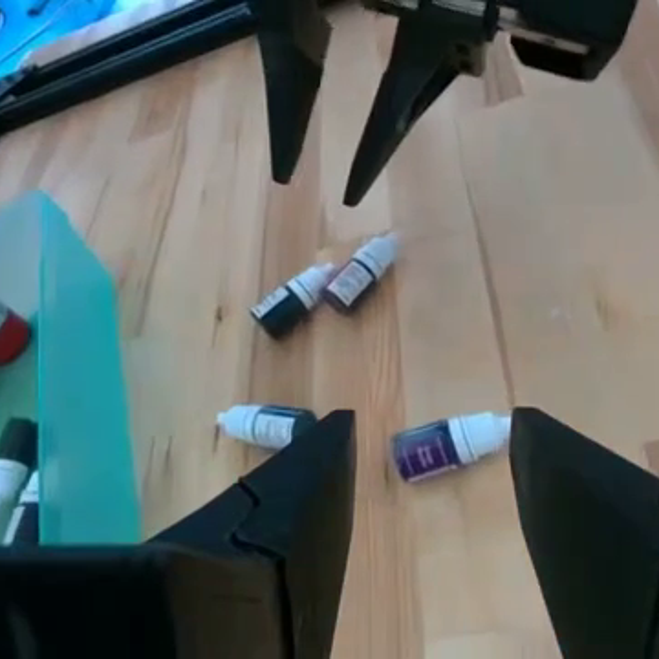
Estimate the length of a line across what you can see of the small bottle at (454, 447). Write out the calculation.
True size ~ 1.8 cm
Endpoints: (446, 420), (460, 465)
Size in the image = sqrt((460 - 446)**2 + (465 - 420)**2) = 47 px
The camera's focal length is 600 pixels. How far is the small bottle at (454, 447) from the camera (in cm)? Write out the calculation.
Depth = focal length * true size / size in the image = 600 * 1.8 / 47 = 23.0 cm
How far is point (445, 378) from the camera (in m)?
0.258
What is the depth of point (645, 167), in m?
0.288
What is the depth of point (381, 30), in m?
0.452
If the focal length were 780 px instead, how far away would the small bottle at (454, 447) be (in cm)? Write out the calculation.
Depth = focal length * true size / size in the image = 780 * 1.8 / 47 = 29.9 cm
